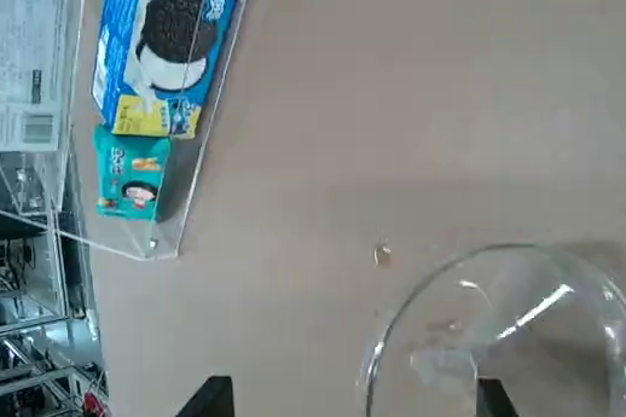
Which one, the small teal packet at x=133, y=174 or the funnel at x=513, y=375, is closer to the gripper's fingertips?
the funnel

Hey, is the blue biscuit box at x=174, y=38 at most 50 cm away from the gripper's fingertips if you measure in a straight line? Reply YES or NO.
YES

